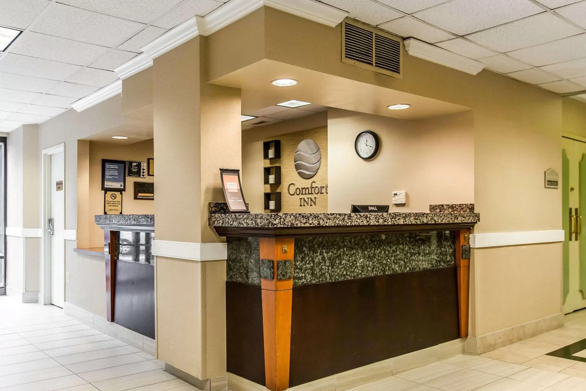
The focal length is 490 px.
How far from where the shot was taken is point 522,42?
12.7 ft

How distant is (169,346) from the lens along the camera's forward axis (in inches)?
148

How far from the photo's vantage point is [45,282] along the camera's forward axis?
276 inches

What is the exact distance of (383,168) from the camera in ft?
17.0

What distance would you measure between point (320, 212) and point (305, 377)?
11.4 feet

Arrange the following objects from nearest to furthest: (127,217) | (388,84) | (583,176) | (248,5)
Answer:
(248,5)
(388,84)
(127,217)
(583,176)

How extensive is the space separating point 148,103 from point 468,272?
3.27 meters

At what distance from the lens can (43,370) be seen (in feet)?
13.1

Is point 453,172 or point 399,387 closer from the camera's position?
point 399,387

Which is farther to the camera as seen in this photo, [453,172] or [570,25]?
[453,172]

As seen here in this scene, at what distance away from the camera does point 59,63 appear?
436cm

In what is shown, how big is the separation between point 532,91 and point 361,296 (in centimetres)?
317

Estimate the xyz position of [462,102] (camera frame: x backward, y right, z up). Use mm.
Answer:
(-4328, 1499, 820)

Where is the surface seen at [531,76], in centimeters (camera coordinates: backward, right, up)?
(-482, 235, 117)

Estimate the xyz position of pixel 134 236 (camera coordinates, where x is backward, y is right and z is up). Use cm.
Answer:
(-459, -149, -38)

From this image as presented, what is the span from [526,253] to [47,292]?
627 centimetres

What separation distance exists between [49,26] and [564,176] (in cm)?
573

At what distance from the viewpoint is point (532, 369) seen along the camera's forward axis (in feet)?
13.0

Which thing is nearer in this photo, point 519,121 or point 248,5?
point 248,5

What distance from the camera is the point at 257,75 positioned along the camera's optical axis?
3324 millimetres

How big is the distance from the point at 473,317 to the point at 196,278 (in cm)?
256

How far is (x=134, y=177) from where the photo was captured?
6.64 m

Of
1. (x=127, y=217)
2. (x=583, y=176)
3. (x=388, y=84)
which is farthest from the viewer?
(x=583, y=176)
